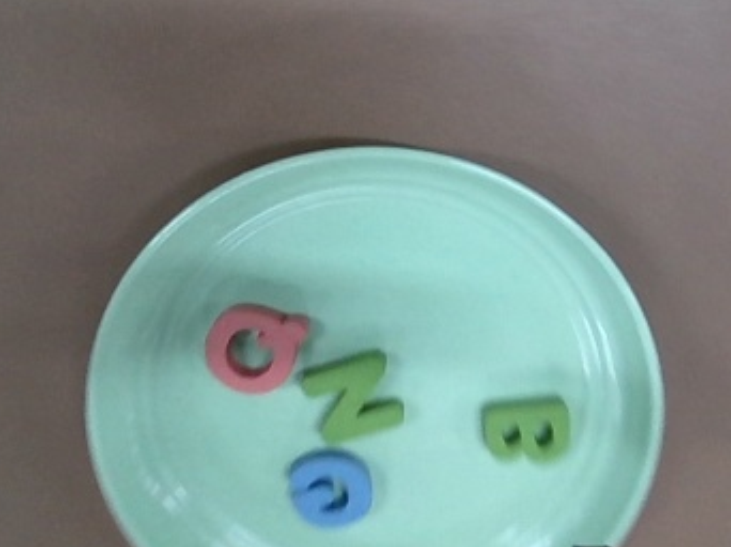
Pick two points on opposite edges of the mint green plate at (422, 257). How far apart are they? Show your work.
True size ~ 19.5 cm
Edges: (88, 405), (661, 405)
Size in pixels = 661 - 88 = 573 px
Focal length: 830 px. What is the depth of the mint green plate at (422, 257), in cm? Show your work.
Distance = focal length * true size / size in pixels = 830 * 19.5 / 573 = 28.2 cm
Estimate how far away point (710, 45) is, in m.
0.269
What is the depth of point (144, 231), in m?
0.293
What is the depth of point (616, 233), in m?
0.289
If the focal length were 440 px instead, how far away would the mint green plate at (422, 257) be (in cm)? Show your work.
Distance = focal length * true size / size in pixels = 440 * 19.5 / 573 = 15.0 cm
